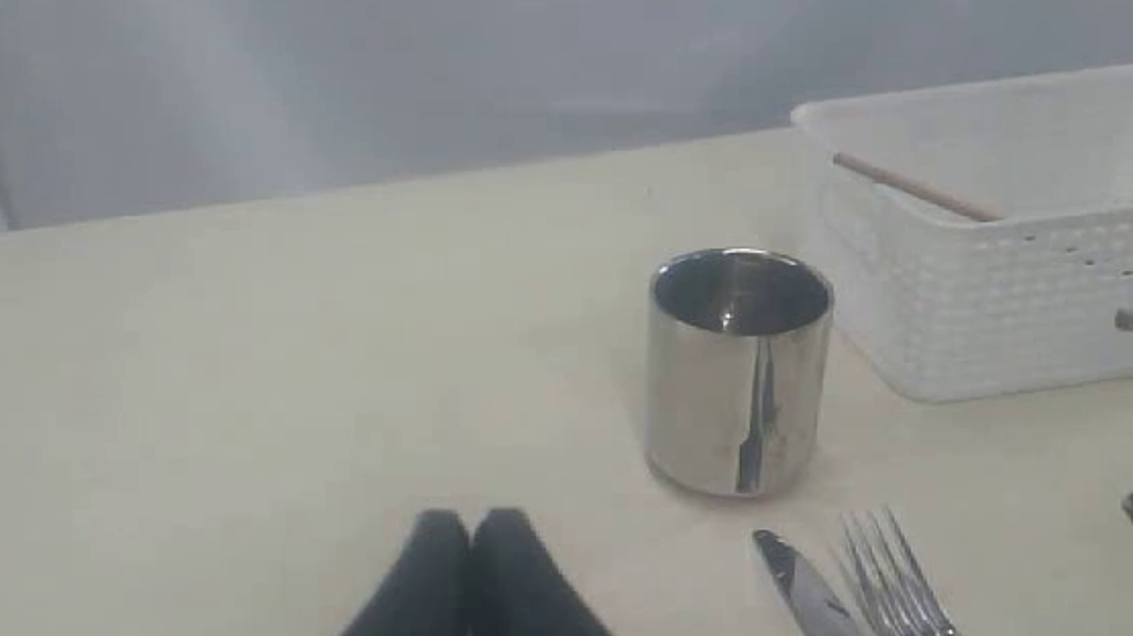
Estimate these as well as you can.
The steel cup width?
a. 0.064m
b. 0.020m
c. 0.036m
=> a
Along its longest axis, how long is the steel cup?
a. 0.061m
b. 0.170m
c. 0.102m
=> c
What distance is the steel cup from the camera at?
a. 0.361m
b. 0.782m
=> a
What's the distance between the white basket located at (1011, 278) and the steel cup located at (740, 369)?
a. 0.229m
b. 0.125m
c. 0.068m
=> b
